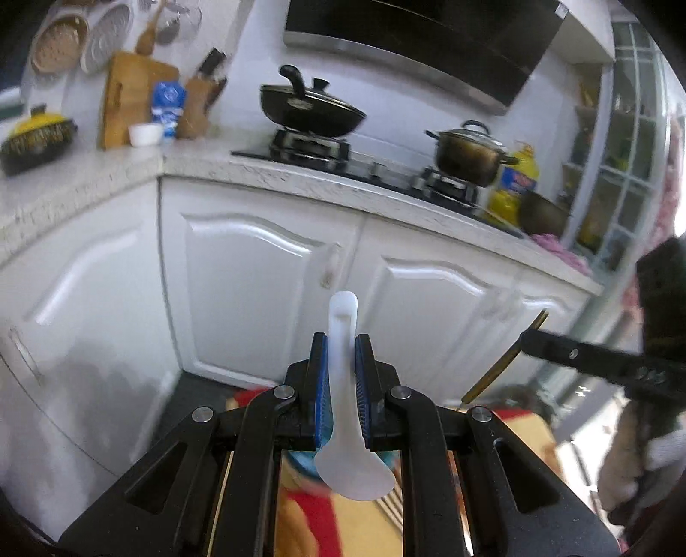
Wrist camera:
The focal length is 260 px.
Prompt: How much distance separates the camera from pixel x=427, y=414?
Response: Roughly 68 millimetres.

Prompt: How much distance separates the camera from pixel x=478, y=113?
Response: Roughly 844 millimetres.

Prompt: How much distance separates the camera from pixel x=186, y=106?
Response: Roughly 602 millimetres.

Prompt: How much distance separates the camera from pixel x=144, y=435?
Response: Roughly 485 millimetres.

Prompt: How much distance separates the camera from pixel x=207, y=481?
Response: Roughly 47 millimetres.

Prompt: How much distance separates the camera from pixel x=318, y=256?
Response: Roughly 556 millimetres.

